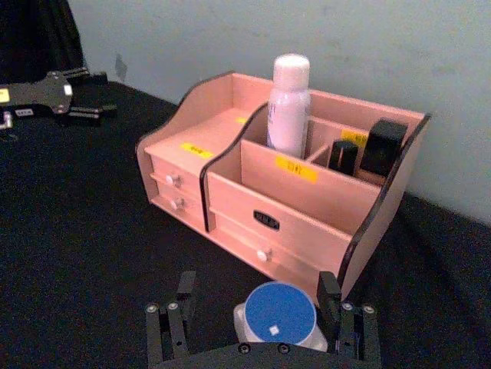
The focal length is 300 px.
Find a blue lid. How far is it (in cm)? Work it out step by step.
Position in the image: (280, 310)
Endpoints: (245, 312), (315, 312)
Apparent size = 315 - 245 = 70 px
Real size ≈ 5.3 cm
Distance = focal length * real size / apparent size = 300 * 5.3 / 70 = 22.7 cm
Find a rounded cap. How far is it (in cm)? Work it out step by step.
Position in the image: (292, 67)
Endpoints: (291, 54), (291, 89)
Apparent size = 89 - 54 = 35 px
Real size ≈ 3.5 cm
Distance = focal length * real size / apparent size = 300 * 3.5 / 35 = 30.0 cm
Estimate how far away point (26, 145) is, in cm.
56.2
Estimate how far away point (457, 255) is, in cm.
32.9
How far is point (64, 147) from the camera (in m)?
0.553
